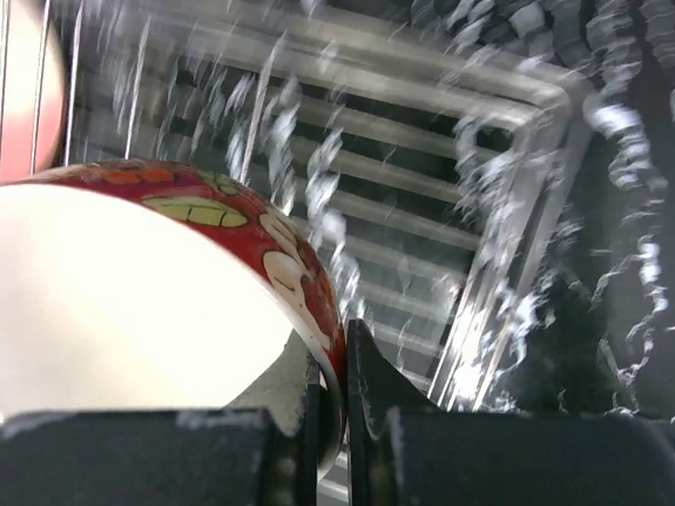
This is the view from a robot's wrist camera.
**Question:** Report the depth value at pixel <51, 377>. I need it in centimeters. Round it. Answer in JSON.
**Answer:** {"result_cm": 15}

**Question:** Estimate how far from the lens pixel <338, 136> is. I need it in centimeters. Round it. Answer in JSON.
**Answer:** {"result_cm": 37}

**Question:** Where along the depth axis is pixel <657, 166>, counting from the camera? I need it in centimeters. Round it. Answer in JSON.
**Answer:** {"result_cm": 32}

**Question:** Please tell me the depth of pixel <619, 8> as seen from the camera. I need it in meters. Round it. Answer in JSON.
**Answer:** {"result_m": 0.31}

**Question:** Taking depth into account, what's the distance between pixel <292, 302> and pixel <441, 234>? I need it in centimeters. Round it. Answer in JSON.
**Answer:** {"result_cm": 28}

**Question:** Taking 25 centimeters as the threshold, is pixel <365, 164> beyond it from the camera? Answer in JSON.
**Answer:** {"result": true}

